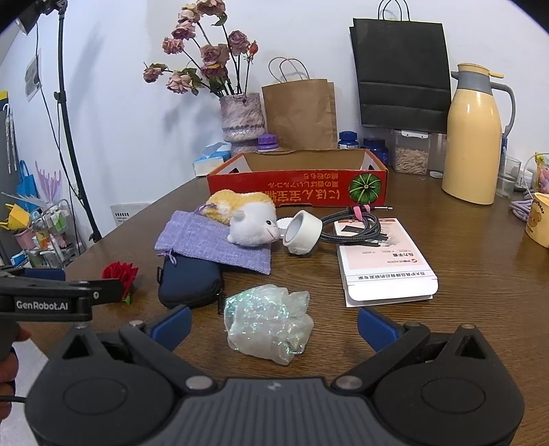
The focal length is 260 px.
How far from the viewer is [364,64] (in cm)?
50.5

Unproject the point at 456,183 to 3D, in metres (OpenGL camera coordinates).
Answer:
(0.395, 0.140, -0.440)

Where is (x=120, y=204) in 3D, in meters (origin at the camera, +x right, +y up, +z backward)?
(-0.828, 0.230, -1.170)

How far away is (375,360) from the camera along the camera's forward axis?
64 mm

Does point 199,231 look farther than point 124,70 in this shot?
No

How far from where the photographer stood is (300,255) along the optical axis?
1.068 ft

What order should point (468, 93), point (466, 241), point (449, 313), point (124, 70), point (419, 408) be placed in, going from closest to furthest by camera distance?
point (419, 408), point (449, 313), point (466, 241), point (468, 93), point (124, 70)

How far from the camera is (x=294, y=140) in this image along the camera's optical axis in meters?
0.705

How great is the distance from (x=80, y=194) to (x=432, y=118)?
1156 millimetres

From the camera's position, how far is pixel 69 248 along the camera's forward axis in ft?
4.478

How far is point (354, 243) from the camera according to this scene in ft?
0.954

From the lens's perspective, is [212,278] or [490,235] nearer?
[212,278]

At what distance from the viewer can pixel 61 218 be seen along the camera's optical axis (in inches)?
47.64

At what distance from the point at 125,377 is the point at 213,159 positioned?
0.756m

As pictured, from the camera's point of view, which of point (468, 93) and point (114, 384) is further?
point (468, 93)

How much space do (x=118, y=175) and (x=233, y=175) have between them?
38.83 inches

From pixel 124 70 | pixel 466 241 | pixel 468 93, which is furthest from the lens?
pixel 124 70

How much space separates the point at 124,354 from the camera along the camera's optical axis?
0.072 metres

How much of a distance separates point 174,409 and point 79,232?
1.981 meters

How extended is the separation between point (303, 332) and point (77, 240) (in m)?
1.883

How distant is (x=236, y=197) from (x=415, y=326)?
0.316 metres

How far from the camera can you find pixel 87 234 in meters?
1.429

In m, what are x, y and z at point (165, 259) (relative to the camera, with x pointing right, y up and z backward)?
(-0.136, -0.015, -0.297)
